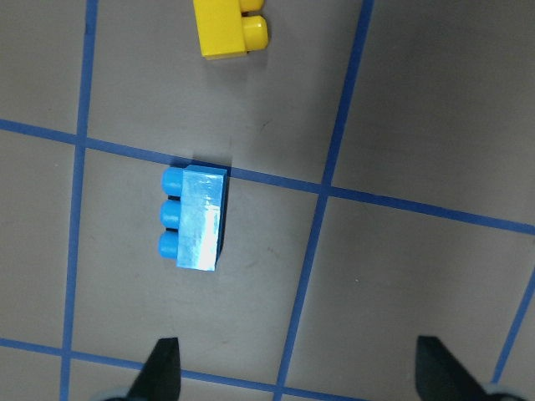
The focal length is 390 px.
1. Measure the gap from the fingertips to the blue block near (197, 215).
The blue block near (197, 215) is 21.2cm away.
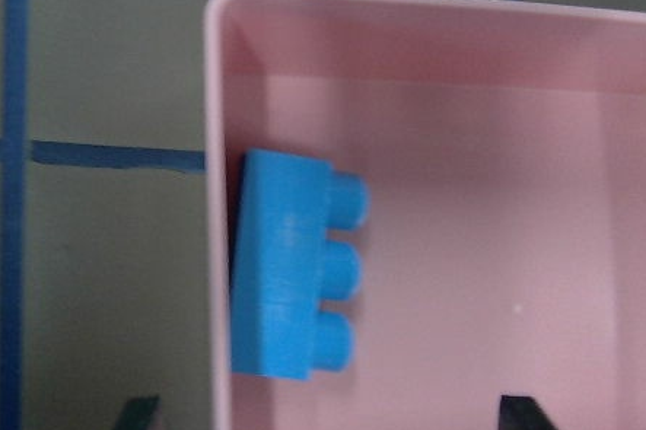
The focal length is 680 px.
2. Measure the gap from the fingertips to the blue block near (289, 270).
The blue block near (289, 270) is 12.9cm away.
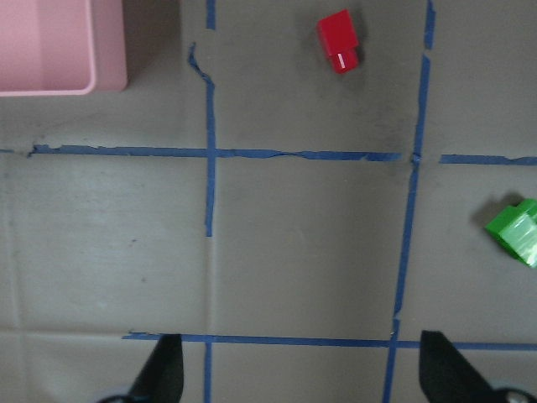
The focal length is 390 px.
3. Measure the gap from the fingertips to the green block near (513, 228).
The green block near (513, 228) is 38.3cm away.
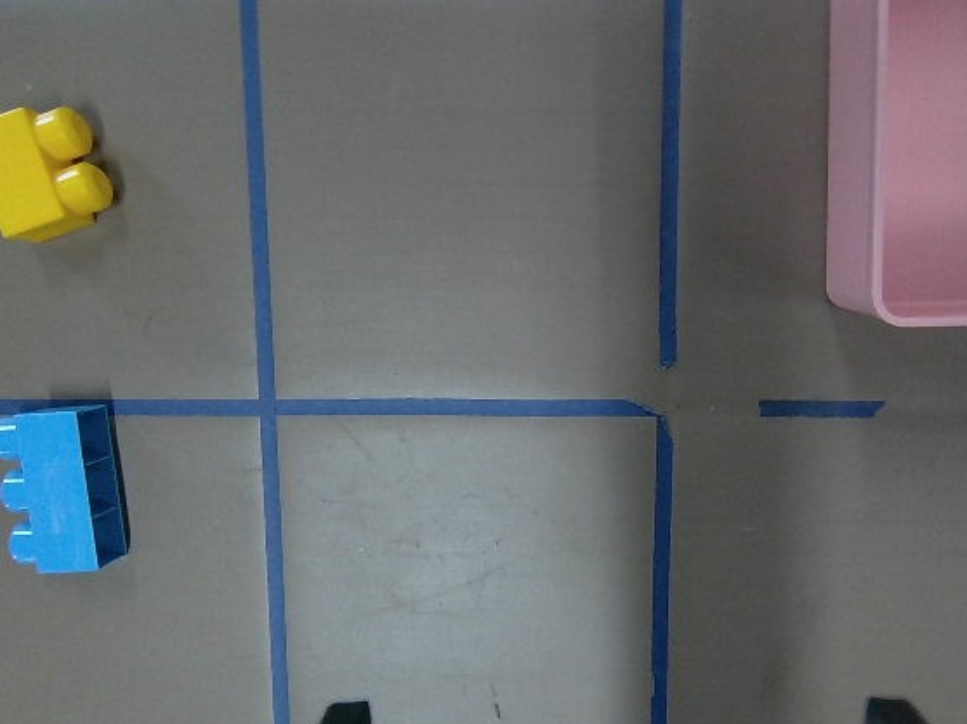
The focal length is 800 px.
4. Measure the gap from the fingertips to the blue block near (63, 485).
The blue block near (63, 485) is 42.2cm away.
